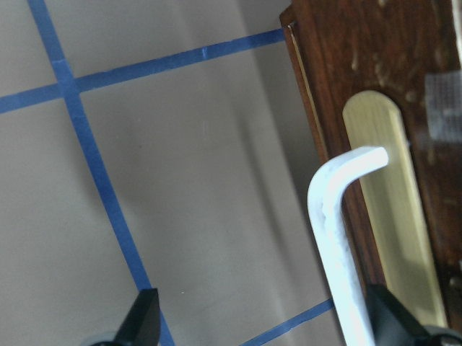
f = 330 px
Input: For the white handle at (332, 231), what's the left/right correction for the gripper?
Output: 1 in right or so.
